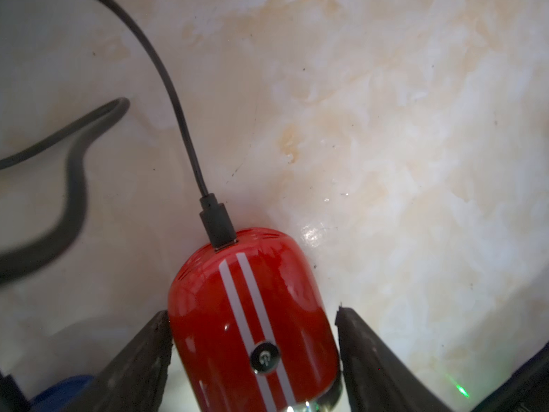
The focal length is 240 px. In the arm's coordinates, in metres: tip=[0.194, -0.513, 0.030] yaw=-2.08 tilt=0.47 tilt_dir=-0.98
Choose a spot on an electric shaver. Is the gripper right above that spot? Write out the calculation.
Electric shaver: at (251, 319)
Where the gripper would land: (251, 327)
Gap right in the picture ≈ -0.005 m
Gap up in the picture ≈ 0.015 m
Picture right, in the arm's axes = (cos(yaw), sin(yaw)) = (cos(-2.08), sin(-2.08)) = (-0.487, -0.873)
Picture up, in the arm's axes = (-sin(yaw), cos(yaw)) = (0.873, -0.487)
Move = gap right × picture right + gap up × picture up = -0.005 × (-0.487, -0.873) + 0.015 × (0.873, -0.487) = (0.016, -0.003) m
New position = tip + move = (0.194, -0.513) + (0.016, -0.003) = (0.210, -0.516) m
Length of the move = √(0.016² + (-0.003)²) = 0.016 m
Lined up (within 0.02 m)? 0.016 < 0.02, so yes
